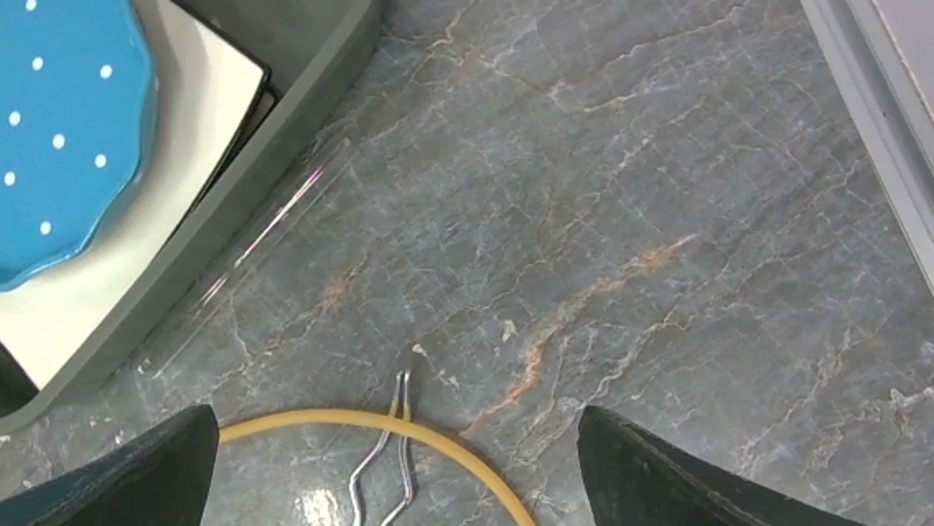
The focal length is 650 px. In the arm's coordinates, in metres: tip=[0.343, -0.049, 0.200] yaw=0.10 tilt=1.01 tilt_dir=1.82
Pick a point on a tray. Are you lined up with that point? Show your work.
Tray: pixel (298, 0)
Spot straight below the gripper: (487, 417)
Gap right in the image ≈ -0.099 m
Gap up in the image ≈ 0.237 m
Image right, in the arm's axes = (cos(yaw), sin(yaw)) = (cos(0.10), sin(0.10)) = (0.995, 0.100)
Image up, in the arm's axes = (-sin(yaw), cos(yaw)) = (-0.100, 0.995)
Move = gap right × image right + gap up × image up = -0.099 × (0.995, 0.100) + 0.237 × (-0.100, 0.995) = (-0.122, 0.226) m
New position = tip + move = (0.343, -0.049) + (-0.122, 0.226) = (0.221, 0.177) m
Distance to move = √((-0.122)² + 0.226²) = 0.257 m
Lined up (within 0.02 m)? 0.257 ≥ 0.02, so no
